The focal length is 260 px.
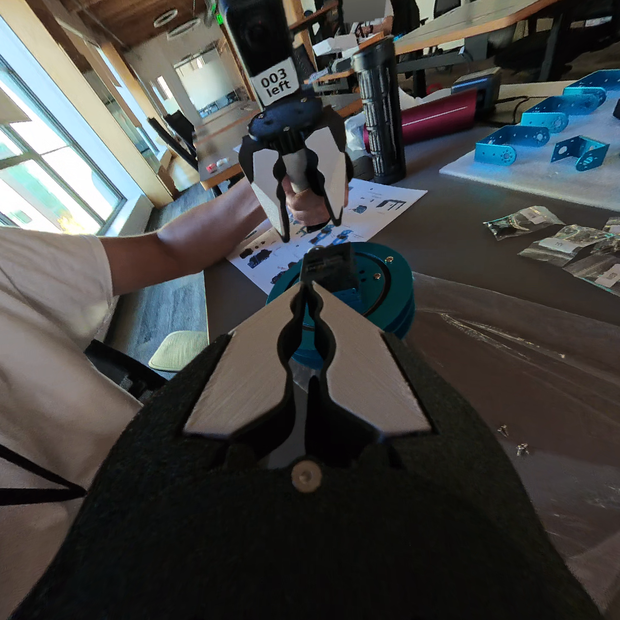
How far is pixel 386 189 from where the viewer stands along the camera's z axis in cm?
44.5

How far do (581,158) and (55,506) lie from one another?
693mm

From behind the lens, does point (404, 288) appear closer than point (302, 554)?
No

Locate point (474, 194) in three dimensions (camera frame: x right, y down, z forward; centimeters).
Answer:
(22.1, -15.5, 35.0)

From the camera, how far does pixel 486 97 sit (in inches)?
19.32

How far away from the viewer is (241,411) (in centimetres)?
6.8

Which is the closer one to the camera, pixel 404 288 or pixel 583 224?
pixel 404 288

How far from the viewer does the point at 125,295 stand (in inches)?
98.20

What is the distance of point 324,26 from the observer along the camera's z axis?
3.152m

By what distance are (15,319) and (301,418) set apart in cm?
35.9

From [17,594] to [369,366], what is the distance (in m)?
0.417

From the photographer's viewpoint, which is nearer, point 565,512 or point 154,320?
point 565,512

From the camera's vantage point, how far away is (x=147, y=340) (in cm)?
182.7

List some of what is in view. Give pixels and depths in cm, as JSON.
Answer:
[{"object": "black bottle", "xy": [379, 117], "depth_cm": 39.1}, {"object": "printed sheet", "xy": [368, 208], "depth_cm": 42.5}, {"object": "servo", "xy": [330, 268], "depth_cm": 18.1}]

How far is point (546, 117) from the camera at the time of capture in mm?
371

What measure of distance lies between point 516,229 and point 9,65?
540.7cm

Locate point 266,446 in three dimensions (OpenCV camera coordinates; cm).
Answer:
(-1.2, 3.8, 7.2)

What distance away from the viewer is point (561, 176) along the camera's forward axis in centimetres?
30.7
